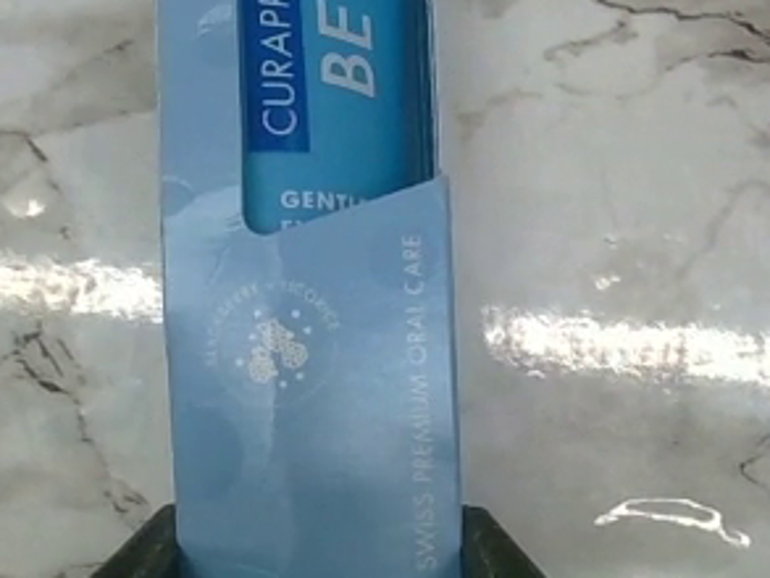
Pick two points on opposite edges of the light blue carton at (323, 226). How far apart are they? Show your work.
Real size ≈ 3.6 cm
Edge pixels: (165, 233), (448, 222)
Size in the image = √((448 - 165)² + (233 - 222)²) = 283 px
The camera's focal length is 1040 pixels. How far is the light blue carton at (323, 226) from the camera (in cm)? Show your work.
Distance from the camera = focal length × real size / size in the image = 1040 × 3.6 / 283 = 13.2 cm
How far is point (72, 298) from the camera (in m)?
0.171
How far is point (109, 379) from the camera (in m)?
0.170
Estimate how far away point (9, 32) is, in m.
0.175
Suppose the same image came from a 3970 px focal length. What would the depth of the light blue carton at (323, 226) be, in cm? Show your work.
Distance from the camera = focal length × real size / size in the image = 3970 × 3.6 / 283 = 50.5 cm
